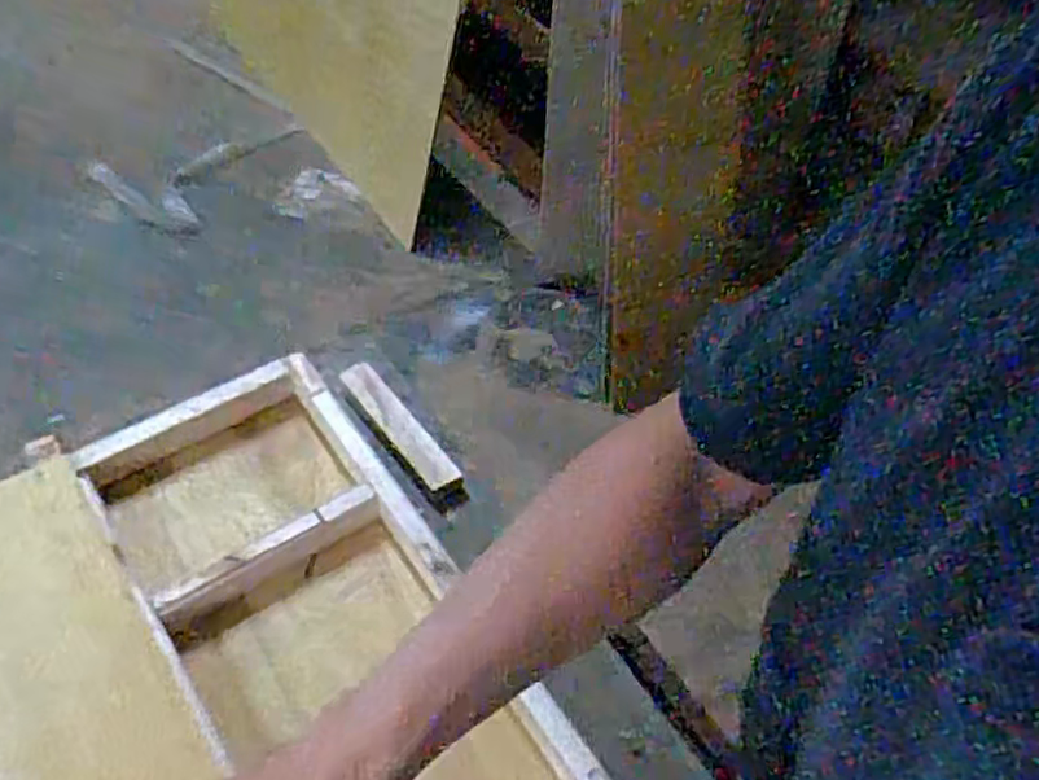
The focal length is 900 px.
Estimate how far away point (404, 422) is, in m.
0.751
